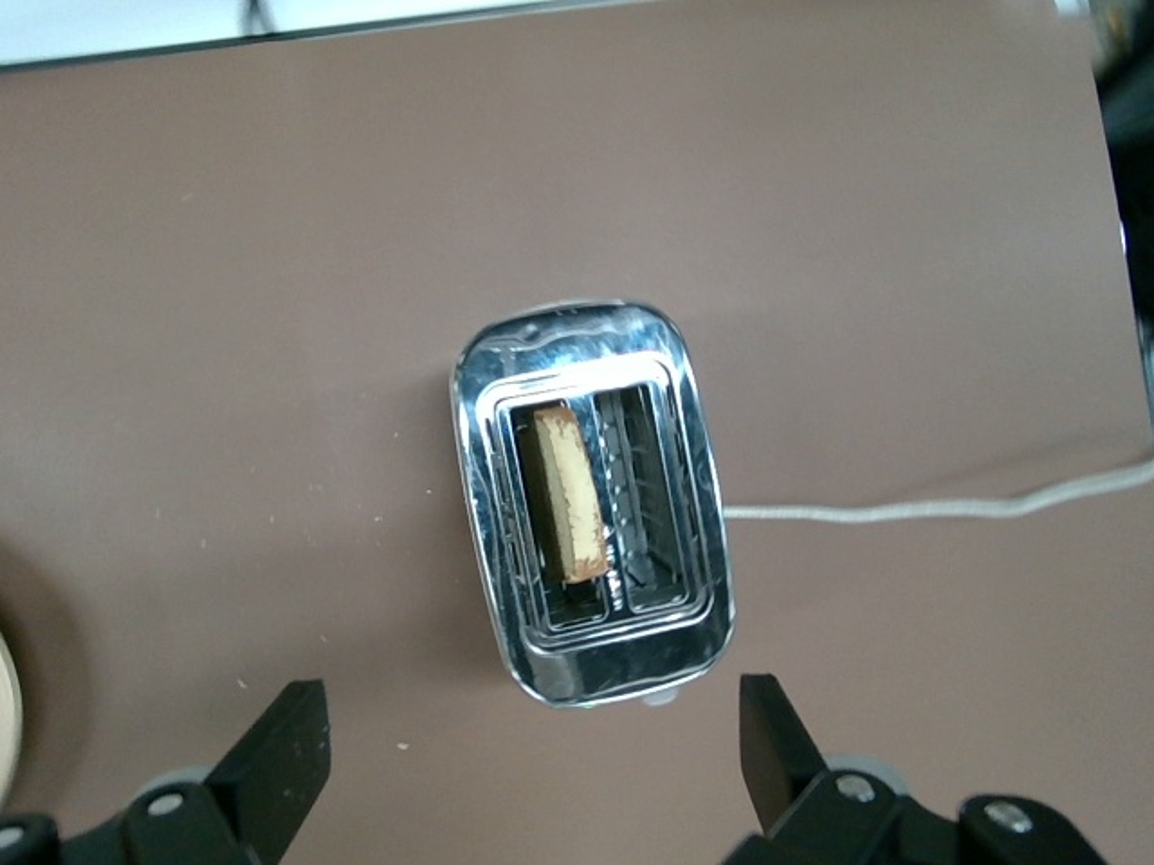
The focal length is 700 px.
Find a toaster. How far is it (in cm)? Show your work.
Position in the image: (594, 505)
Opposite edges: (557, 304), (630, 696)
Size in pixels = sqrt((630 - 557)**2 + (696 - 304)**2) = 399 px
Real size ~ 24.7 cm
Distance = focal length * real size / size in pixels = 700 * 24.7 / 399 = 43.3 cm
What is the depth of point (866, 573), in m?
0.64
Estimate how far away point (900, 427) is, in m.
0.64
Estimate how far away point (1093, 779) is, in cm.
66.9
